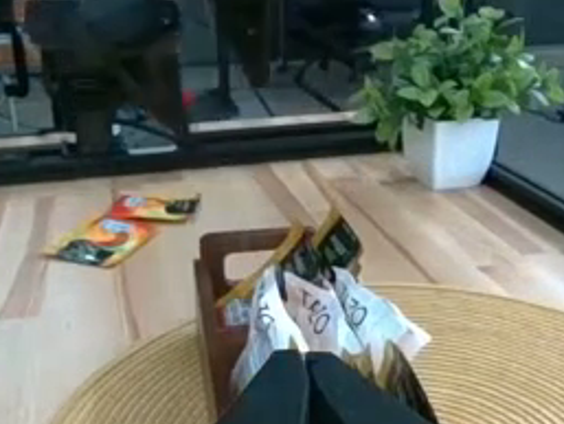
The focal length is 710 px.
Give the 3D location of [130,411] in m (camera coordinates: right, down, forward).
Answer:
(-0.078, 0.103, 0.358)

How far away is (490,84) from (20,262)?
1.363 feet

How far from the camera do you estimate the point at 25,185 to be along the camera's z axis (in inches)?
28.08

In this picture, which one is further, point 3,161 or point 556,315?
point 3,161

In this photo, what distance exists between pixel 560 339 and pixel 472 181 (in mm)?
291

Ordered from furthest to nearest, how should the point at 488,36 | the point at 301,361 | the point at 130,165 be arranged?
the point at 130,165 > the point at 488,36 > the point at 301,361

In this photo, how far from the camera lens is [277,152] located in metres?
0.782

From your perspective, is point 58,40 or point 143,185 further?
point 143,185

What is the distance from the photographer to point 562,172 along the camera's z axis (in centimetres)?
317.2

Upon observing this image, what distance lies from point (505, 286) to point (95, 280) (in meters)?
0.289

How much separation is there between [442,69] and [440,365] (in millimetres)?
330

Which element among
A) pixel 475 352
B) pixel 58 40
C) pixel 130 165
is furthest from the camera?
pixel 130 165

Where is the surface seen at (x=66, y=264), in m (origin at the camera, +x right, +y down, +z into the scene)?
(-0.163, 0.040, 0.532)

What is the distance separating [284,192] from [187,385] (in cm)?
33.0

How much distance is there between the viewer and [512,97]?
0.629 metres

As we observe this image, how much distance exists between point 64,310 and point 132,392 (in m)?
0.115

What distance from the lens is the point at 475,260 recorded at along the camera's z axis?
1.763 ft

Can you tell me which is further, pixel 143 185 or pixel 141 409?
pixel 143 185

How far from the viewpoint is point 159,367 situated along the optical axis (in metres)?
0.398

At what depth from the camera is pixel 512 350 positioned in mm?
414

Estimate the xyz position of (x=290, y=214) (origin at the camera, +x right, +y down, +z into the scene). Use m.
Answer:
(0.007, 0.003, 0.629)

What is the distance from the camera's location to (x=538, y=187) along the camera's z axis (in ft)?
2.129

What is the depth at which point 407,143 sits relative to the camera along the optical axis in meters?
0.708
